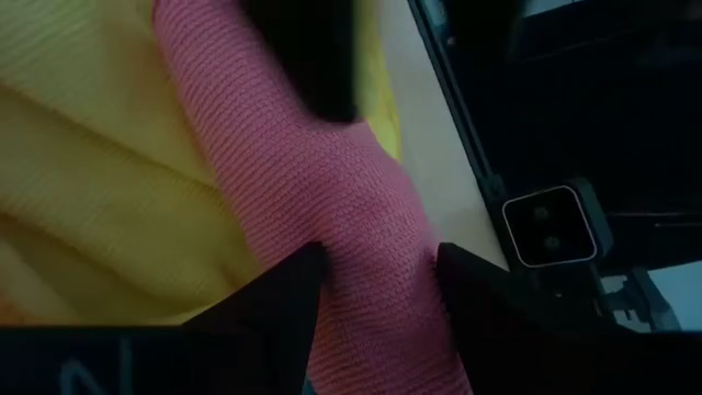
### distance camera the spot at pixel column 222, row 96
[a] 4.4 inches [b] 16.3 inches [c] 8.5 inches [d] 2.3 inches
a

### Compare the depth of the spot at pixel column 233, row 26 and the spot at pixel column 20, row 224. Which is farther?
[a] the spot at pixel column 233, row 26 [b] the spot at pixel column 20, row 224
a

### Kindly provide the distance between the spot at pixel column 218, row 289 and the spot at pixel column 222, row 96.
[a] 2.4 inches [b] 1.0 inches [c] 1.6 inches
a

### Camera-to-spot at pixel column 321, row 193 range?
[a] 2.6 inches [b] 4.2 inches [c] 1.6 inches
b

### Where along the depth axis is the spot at pixel column 278, row 234, counting from the camera?
[a] 9.1 inches [b] 2.1 inches [c] 18.8 inches [d] 4.4 inches
d

### Is the spot at pixel column 316, row 349 more than 7 inches from where the picture was taken?
[a] No [b] Yes
a

